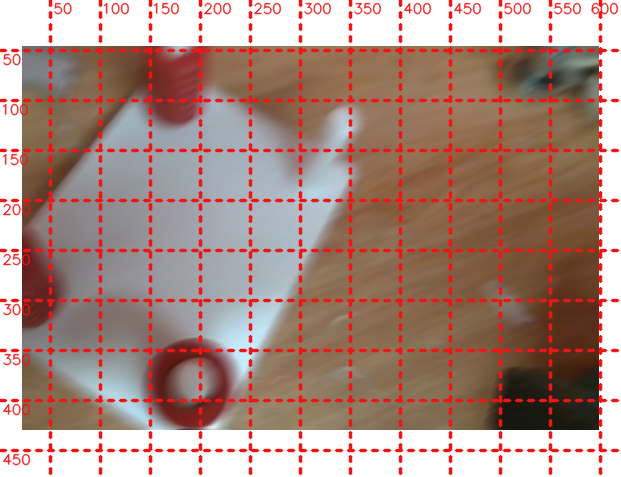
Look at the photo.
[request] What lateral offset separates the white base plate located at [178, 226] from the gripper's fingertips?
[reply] left: 0.027 m
